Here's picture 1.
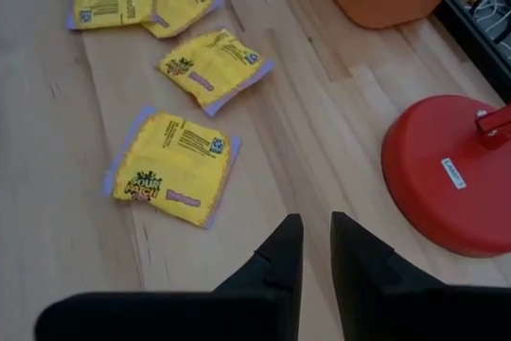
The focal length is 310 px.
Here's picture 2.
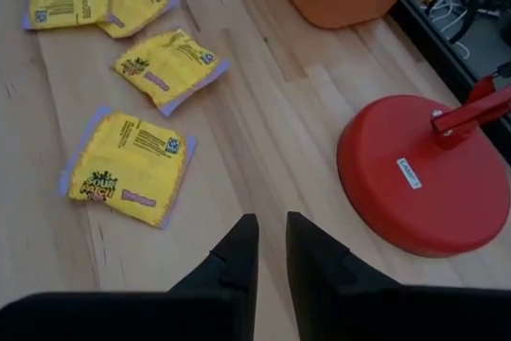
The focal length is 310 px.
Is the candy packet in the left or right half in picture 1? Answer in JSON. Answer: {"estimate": "left"}
